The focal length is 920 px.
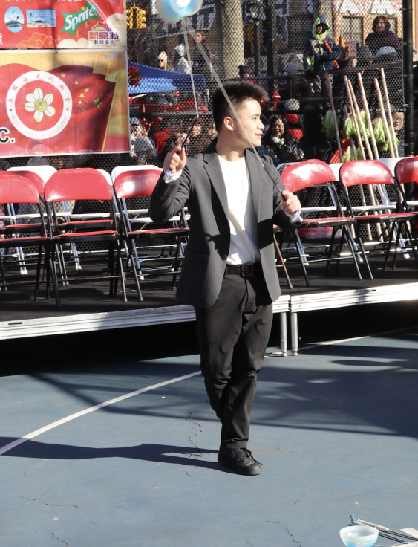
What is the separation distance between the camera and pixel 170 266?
31.1ft

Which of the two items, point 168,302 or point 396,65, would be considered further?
point 396,65

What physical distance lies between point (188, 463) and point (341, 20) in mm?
8769

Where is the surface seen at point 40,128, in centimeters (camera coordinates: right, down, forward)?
(-180, -155, 983)

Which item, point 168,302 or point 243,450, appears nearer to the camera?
point 243,450

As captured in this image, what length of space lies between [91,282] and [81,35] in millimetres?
2695

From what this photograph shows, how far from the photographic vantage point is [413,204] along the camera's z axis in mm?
9134

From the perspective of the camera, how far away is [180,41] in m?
11.4

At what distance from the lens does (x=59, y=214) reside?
9.45m

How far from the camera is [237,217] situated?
4.79 meters

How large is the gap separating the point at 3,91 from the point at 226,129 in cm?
550

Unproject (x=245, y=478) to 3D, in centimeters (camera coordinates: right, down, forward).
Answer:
(19, 109, 485)

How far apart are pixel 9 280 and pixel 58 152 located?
1.56 m

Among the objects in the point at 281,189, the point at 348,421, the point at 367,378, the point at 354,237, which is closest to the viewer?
the point at 281,189

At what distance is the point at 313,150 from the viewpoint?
39.5 ft

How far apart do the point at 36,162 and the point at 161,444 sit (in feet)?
18.8

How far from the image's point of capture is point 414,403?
6216 mm

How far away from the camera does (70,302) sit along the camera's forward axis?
7808 millimetres

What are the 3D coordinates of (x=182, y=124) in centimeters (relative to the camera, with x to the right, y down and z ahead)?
(-31, -174, 1074)

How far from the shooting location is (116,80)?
32.8ft

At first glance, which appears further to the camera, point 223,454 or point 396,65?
point 396,65

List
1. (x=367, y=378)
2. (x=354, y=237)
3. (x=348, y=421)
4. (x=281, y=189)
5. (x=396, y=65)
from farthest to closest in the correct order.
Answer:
(x=396, y=65) → (x=354, y=237) → (x=367, y=378) → (x=348, y=421) → (x=281, y=189)

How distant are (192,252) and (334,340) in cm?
395
